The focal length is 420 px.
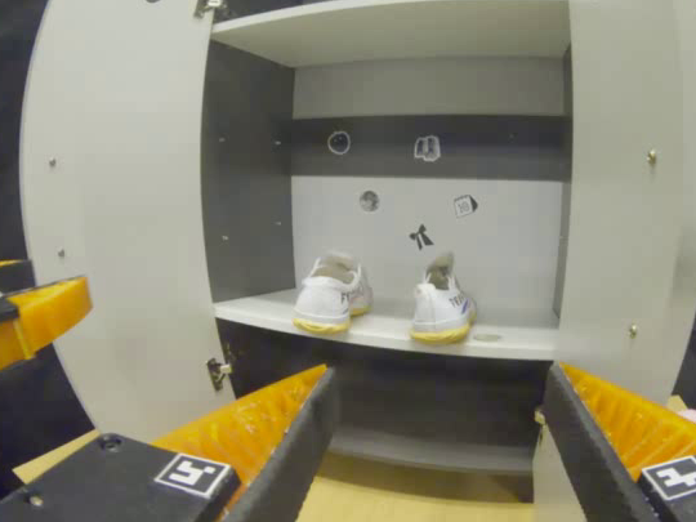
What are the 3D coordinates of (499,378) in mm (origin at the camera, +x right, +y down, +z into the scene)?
(263, 250, 686)

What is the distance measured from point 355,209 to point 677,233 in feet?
2.082

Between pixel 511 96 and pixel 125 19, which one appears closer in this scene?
pixel 125 19

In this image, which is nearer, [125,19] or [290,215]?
[125,19]

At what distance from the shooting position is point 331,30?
480 millimetres

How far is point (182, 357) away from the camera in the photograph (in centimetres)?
50.8

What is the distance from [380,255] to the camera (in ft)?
2.427

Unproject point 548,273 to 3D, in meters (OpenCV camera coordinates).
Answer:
(0.332, 0.031, 0.629)

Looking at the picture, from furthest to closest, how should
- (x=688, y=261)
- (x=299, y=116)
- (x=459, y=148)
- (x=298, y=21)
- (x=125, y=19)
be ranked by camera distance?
(x=299, y=116)
(x=459, y=148)
(x=298, y=21)
(x=125, y=19)
(x=688, y=261)

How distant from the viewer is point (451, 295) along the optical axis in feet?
1.562

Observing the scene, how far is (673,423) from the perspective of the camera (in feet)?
0.265

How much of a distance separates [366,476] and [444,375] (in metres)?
0.256

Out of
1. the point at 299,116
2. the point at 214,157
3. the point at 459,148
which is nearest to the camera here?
the point at 214,157

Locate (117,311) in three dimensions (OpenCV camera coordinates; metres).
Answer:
(-0.264, 0.071, 0.411)

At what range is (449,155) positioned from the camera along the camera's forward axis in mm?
643

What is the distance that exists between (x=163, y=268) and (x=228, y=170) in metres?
0.204

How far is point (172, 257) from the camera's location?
0.492m

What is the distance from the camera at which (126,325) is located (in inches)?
16.69

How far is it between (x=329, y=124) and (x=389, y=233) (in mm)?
253

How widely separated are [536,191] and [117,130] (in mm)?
607

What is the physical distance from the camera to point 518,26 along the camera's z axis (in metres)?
0.409

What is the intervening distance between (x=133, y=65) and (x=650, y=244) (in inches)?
20.10
